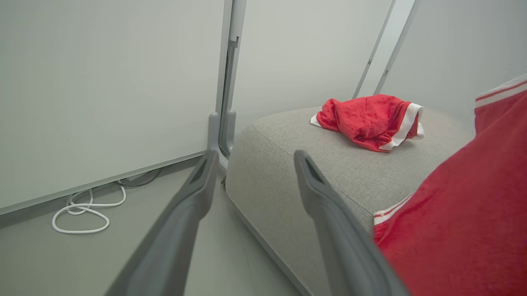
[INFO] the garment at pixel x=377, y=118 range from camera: 15.5 inches
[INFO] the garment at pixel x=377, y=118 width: 4.3 inches
